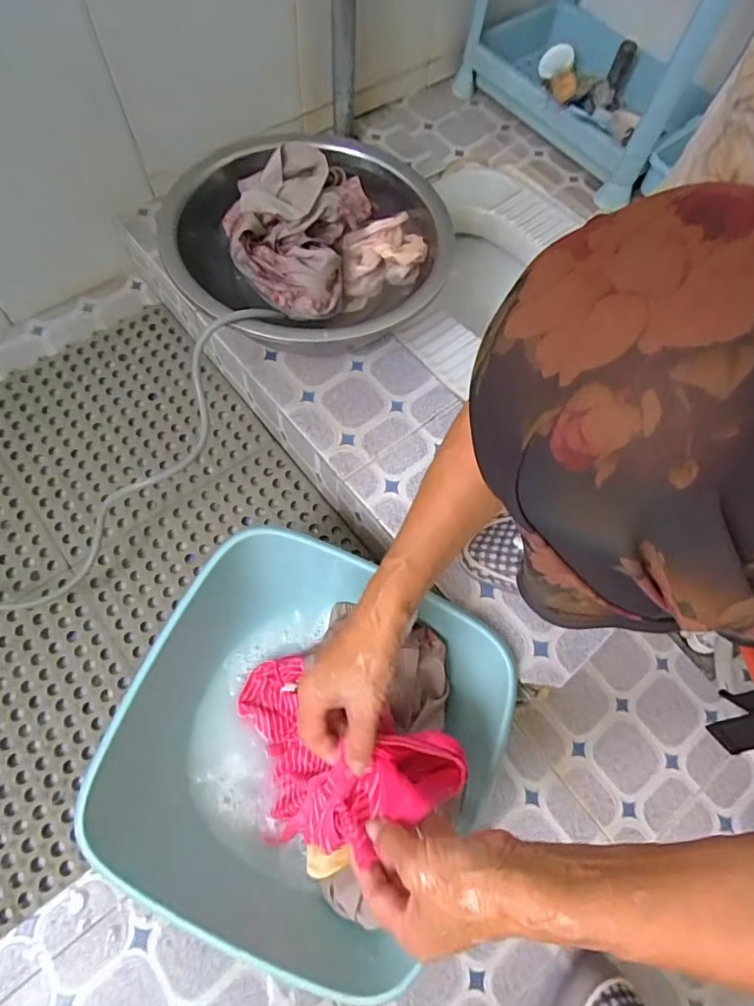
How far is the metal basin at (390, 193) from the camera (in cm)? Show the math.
Edges: (157, 243), (454, 243)
Real span: about 36.4 cm
Span in pixels = 454 - 157 = 297 px
Focal length: about 510 px
Distance = focal length * real span / span in pixels = 510 * 36.4 / 297 = 62.5 cm
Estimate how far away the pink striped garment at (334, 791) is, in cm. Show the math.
Edges: (244, 682), (457, 795)
Real span: about 21.9 cm
Span in pixels = sqrt((457 - 244)^2 + (795 - 682)^2) = 241 px
Distance = focal length * real span / span in pixels = 510 * 21.9 / 241 = 46.3 cm
